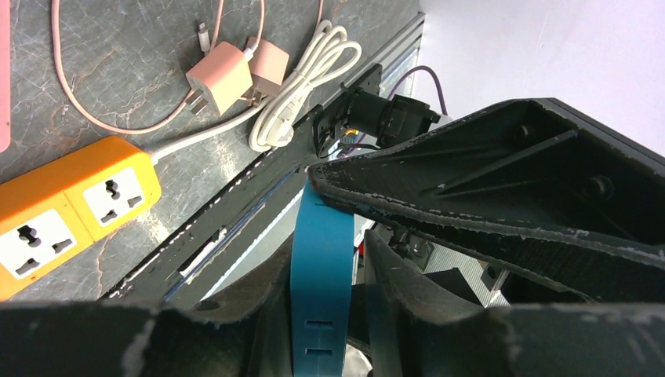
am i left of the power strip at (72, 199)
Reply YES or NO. NO.
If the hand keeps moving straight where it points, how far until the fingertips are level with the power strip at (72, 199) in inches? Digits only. 1.8
